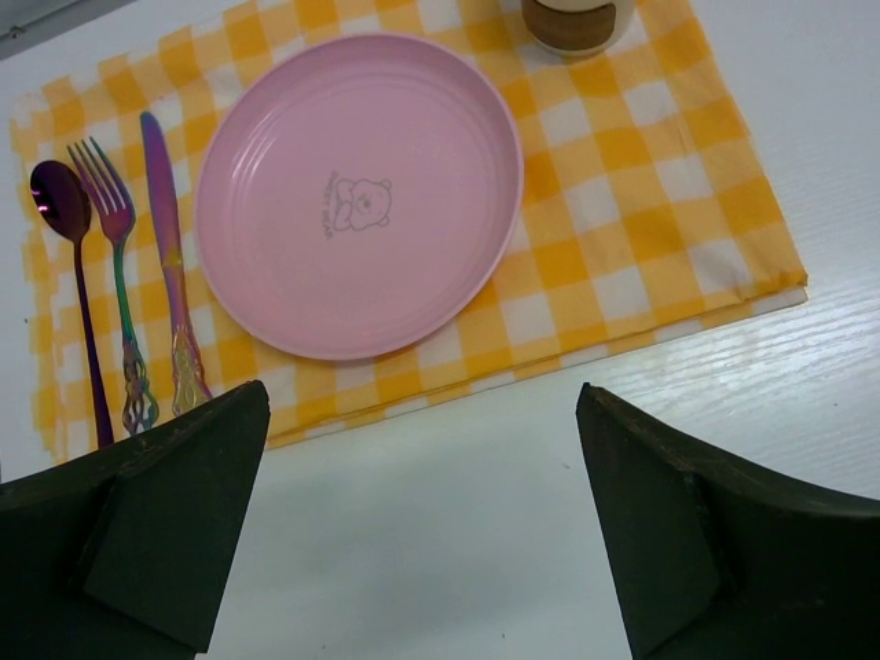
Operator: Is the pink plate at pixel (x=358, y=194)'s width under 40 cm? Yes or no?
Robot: yes
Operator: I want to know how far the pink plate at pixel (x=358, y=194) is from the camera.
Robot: about 33.1 cm
